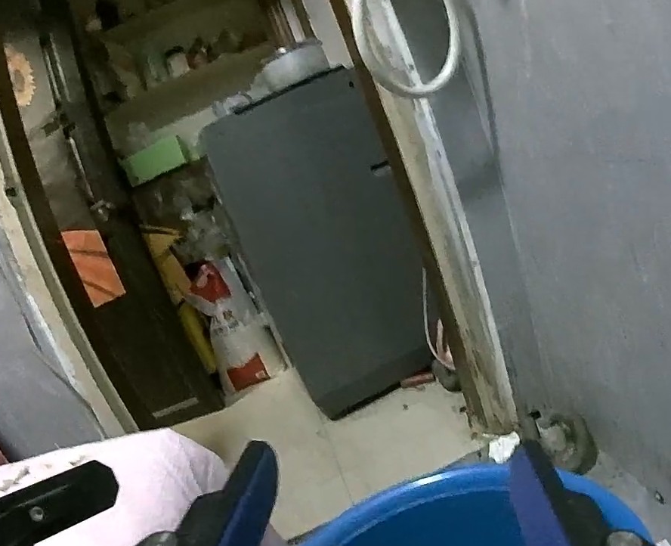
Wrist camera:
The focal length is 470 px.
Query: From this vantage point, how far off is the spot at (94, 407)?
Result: I'd say 744mm.
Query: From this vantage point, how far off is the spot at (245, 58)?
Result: I'd say 1890mm.
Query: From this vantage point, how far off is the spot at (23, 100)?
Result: I'd say 1291mm.
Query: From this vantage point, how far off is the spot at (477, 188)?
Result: I'd say 796mm.
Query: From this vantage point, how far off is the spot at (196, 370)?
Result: I'd say 1601mm.
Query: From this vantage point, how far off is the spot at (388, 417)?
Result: I'd say 1178mm.
